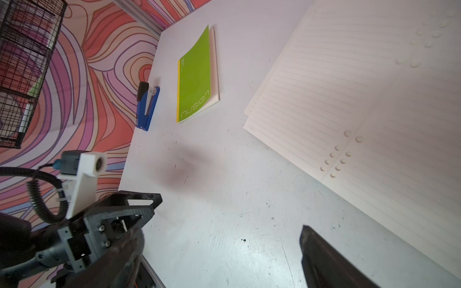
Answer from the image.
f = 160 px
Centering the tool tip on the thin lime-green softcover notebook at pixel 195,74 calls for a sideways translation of 81 mm left.
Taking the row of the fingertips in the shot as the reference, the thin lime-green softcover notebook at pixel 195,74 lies above it.
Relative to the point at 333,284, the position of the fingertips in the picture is higher.
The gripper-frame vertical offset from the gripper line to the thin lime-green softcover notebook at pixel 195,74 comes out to 50 mm up.
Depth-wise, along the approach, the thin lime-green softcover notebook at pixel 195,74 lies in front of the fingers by 409 mm.
